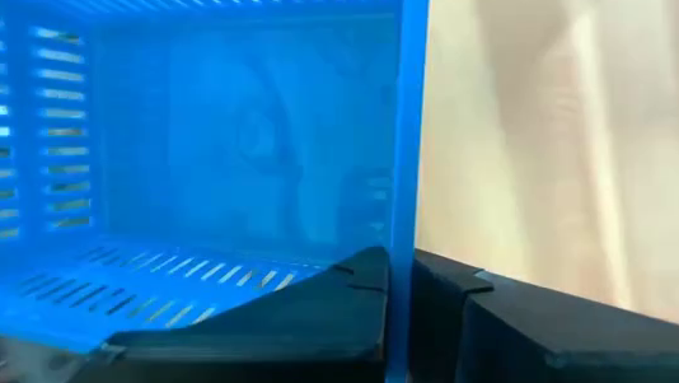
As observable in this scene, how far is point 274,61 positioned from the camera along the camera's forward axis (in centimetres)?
18.6

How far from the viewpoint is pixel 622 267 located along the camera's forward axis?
0.761ft

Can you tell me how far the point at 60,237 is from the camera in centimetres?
21.1

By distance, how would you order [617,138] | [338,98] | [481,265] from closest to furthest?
[338,98], [617,138], [481,265]

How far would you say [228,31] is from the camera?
191 millimetres

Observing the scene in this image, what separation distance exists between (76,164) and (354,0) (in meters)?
0.161

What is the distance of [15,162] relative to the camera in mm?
192

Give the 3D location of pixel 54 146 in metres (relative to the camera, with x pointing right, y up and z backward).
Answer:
(-0.139, 0.022, -0.205)

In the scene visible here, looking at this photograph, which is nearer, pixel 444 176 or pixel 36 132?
pixel 36 132

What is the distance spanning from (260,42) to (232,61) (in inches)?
0.66

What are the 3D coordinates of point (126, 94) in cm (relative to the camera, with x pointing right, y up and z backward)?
(-10.8, 4.9, -21.4)

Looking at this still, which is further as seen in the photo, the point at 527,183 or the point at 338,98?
the point at 527,183

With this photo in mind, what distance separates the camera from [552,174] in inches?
9.61

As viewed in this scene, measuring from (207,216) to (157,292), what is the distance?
0.162 ft

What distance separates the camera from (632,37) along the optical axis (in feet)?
0.672

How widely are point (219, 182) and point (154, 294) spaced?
0.200 ft

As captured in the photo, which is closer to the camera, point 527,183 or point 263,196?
point 263,196

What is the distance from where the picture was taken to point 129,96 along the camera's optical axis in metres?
0.213

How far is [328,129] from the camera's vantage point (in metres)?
0.183

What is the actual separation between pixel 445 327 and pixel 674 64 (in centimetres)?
21.6

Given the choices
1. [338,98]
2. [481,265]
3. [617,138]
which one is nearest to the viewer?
[338,98]

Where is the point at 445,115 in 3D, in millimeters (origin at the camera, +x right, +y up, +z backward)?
(72, 52, -277)

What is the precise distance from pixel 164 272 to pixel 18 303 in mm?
54
